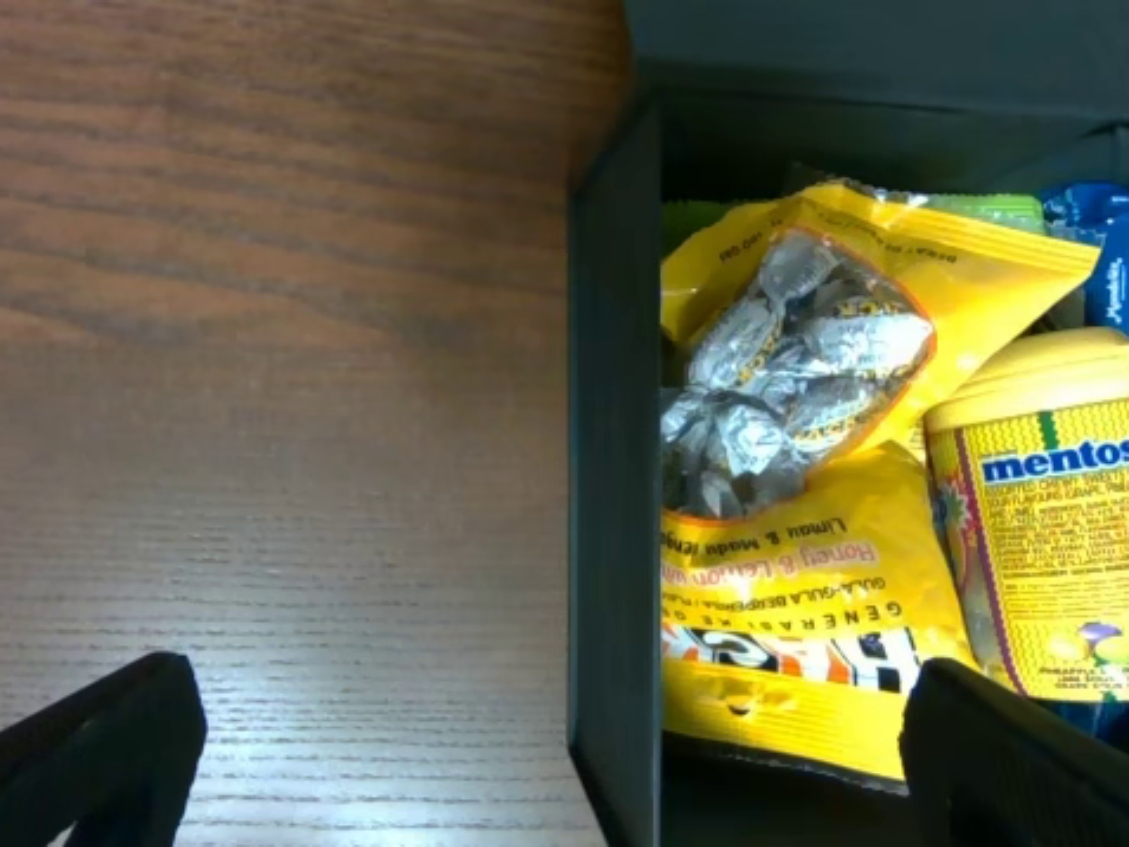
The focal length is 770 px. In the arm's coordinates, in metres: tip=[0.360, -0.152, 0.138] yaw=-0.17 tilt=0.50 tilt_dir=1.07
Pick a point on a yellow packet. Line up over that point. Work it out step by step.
Yellow packet: at (810, 606)
Spot straight below the gripper: (460, 540)
Gap right in the image ≈ 0.077 m
Gap up in the image ≈ -0.006 m
Image right, in the arm's axes = (cos(yaw), sin(yaw)) = (cos(-0.17), sin(-0.17)) = (0.986, -0.169)
Image up, in the arm's axes = (-sin(yaw), cos(yaw)) = (0.169, 0.986)
Move = gap right · image right + gap up · image up = 0.077 · (0.986, -0.169) + (-0.006) · (0.169, 0.986) = (0.075, -0.019) m
Goal = tip + move = (0.360, -0.152) + (0.075, -0.019) = (0.435, -0.171) m
Length of the move = √(0.075² + (-0.019)²) = 0.077 m
Already lined up (within 0.02 m)? 0.077 ≥ 0.02, so no
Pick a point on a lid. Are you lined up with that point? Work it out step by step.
Lid: at (1115, 60)
Spot straight below the gripper: (460, 540)
Gap right in the image ≈ 0.156 m
Gap up in the image ≈ 0.127 m
Image right, in the arm's axes = (cos(yaw), sin(yaw)) = (cos(-0.17), sin(-0.17)) = (0.986, -0.169)
Image up, in the arm's axes = (-sin(yaw), cos(yaw)) = (0.169, 0.986)
Move = gap right · image right + gap up · image up = 0.156 · (0.986, -0.169) + 0.127 · (0.169, 0.986) = (0.175, 0.099) m
Goal = tip + move = (0.360, -0.152) + (0.175, 0.099) = (0.535, -0.053) m
Length of the move = √(0.175² + 0.099²) = 0.201 m
Lined up (within 0.02 m)? 0.201 ≥ 0.02, so no
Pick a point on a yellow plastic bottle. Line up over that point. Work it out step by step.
Yellow plastic bottle: at (1094, 628)
Spot straight below the gripper: (460, 540)
Gap right in the image ≈ 0.149 m
Gap up in the image ≈ -0.013 m
Image right, in the arm's axes = (cos(yaw), sin(yaw)) = (cos(-0.17), sin(-0.17)) = (0.986, -0.169)
Image up, in the arm's axes = (-sin(yaw), cos(yaw)) = (0.169, 0.986)
Move = gap right · image right + gap up · image up = 0.149 · (0.986, -0.169) + (-0.013) · (0.169, 0.986) = (0.145, -0.038) m
Goal = tip + move = (0.360, -0.152) + (0.145, -0.038) = (0.505, -0.190) m
Length of the move = √(0.145² + (-0.038)²) = 0.150 m
Already lined up (within 0.02 m)? 0.150 ≥ 0.02, so no
